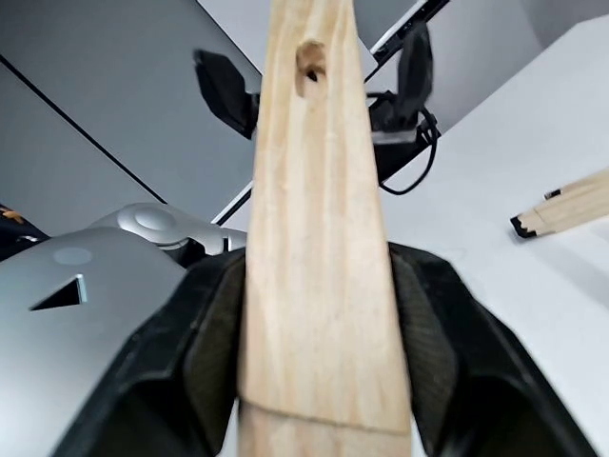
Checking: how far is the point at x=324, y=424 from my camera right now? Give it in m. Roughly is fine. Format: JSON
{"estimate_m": 0.06}
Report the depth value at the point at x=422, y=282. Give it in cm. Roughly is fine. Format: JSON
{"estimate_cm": 6}
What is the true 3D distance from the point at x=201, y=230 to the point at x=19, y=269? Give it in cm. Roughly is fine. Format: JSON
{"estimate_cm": 15}
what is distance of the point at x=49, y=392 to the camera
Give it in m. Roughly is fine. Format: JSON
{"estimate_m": 0.12}
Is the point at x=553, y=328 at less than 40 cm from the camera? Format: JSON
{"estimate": true}
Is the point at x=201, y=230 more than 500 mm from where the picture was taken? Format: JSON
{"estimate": false}
